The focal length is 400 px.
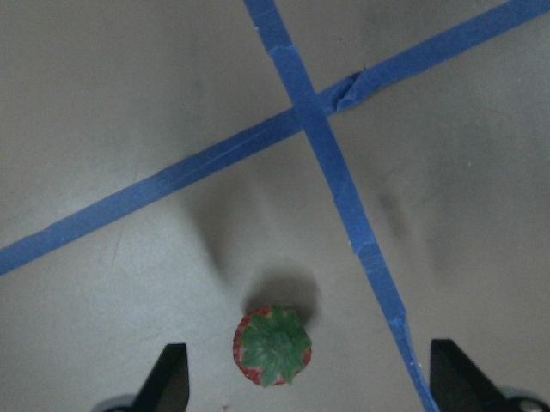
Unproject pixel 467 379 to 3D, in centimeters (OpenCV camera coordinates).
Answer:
(5.6, 5.1, 11.6)

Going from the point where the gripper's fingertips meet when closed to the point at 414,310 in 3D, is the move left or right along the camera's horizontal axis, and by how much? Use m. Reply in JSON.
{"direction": "right", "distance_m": 0.052}

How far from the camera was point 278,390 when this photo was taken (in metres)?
0.20

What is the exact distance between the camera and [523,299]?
188 mm

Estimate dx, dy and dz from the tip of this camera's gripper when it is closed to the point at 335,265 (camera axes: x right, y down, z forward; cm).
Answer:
(1.4, -3.2, 1.7)

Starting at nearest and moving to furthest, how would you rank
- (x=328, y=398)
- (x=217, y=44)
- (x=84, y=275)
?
(x=217, y=44) < (x=84, y=275) < (x=328, y=398)

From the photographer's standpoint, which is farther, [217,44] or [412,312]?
[412,312]

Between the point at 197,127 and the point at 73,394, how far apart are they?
0.460 ft

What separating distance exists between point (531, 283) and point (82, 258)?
7.99 inches

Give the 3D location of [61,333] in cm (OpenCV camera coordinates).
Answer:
(-9.7, 5.7, 17.9)

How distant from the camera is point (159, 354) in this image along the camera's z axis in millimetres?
185

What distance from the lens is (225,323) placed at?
183 millimetres

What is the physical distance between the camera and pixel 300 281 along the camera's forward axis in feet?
0.59

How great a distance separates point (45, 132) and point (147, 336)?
9.7cm

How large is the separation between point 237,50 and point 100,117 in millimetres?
59

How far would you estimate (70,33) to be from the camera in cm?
14.6

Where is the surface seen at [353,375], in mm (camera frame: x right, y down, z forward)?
(38, 82, 195)

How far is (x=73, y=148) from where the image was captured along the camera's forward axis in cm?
15.7

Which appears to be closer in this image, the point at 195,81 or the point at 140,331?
the point at 195,81

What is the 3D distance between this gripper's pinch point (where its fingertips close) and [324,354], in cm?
3.4

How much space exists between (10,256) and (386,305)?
0.17 meters

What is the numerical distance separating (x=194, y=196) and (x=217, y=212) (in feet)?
0.04

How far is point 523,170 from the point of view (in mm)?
170

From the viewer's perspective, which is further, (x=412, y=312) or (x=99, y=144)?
(x=412, y=312)

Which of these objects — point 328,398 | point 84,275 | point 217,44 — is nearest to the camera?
point 217,44

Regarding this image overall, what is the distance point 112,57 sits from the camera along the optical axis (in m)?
0.15

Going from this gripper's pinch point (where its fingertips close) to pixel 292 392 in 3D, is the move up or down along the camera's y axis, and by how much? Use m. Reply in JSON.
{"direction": "down", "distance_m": 0.033}
